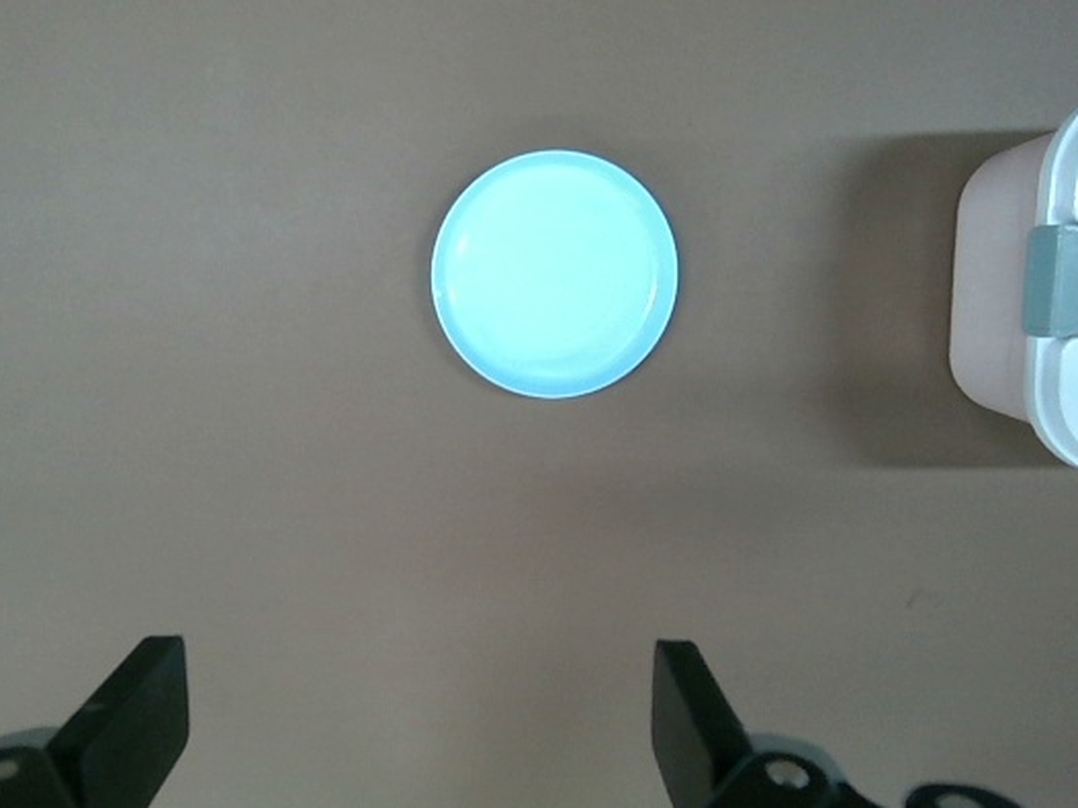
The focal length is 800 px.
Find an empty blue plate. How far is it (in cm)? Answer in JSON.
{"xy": [553, 275], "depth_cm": 61.3}
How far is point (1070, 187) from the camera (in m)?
0.451
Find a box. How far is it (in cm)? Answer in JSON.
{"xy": [1056, 303], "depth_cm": 45.5}
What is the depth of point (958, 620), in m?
0.644
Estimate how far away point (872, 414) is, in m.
0.624
